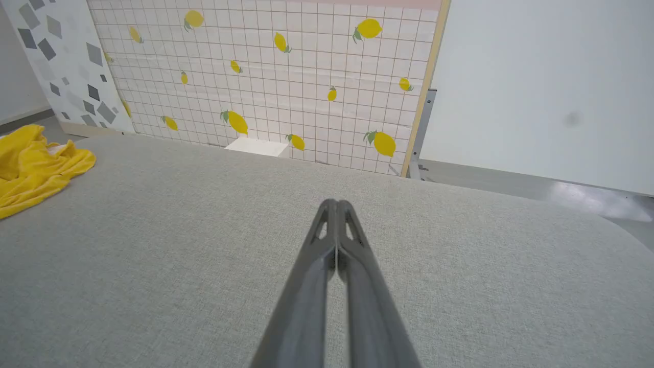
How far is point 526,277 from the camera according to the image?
0.267m

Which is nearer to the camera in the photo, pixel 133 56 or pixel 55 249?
pixel 55 249

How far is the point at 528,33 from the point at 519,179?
56.2 cm

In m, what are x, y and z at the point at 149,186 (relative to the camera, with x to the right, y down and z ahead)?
(-0.260, 0.005, 0.364)

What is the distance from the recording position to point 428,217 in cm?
34.1

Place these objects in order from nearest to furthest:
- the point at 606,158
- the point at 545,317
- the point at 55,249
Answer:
the point at 545,317 → the point at 55,249 → the point at 606,158

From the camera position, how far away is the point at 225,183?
38.2 centimetres

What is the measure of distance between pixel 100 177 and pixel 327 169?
0.360m

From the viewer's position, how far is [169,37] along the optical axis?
2.938 feet

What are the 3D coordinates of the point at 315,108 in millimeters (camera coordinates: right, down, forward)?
(-42, -272, 916)

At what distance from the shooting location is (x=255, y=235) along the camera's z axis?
11.52 inches

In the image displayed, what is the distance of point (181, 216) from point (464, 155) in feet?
3.523

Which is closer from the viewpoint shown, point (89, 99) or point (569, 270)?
point (569, 270)

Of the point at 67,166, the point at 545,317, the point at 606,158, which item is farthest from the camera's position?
the point at 606,158

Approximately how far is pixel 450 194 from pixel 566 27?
0.820 meters

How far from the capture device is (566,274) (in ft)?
0.905

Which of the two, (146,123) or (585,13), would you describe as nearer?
(585,13)

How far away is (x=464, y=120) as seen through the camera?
3.216 ft

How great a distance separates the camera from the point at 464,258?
0.283 meters

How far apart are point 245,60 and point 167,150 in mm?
540

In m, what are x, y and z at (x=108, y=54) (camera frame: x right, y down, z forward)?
(-0.902, -0.530, 0.994)

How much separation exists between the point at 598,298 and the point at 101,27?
1536 mm

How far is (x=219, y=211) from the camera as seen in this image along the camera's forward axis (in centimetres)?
32.5
